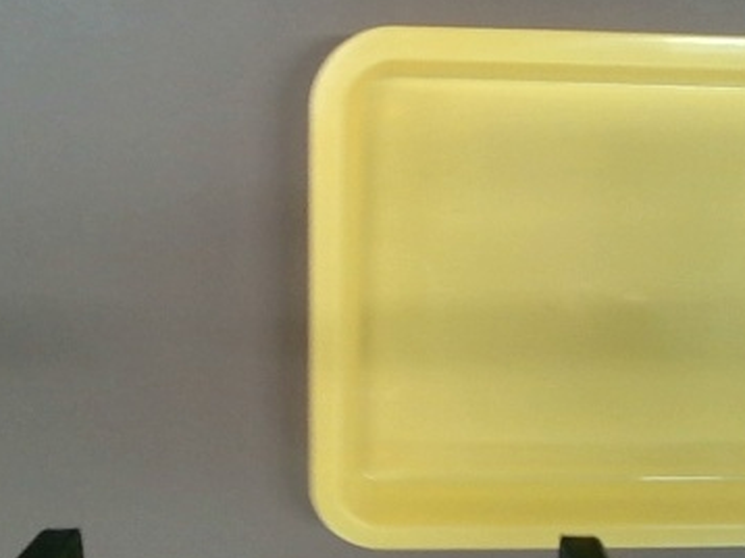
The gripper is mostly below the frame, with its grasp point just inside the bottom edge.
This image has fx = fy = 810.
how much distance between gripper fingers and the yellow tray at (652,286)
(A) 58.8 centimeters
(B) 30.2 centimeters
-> (B)
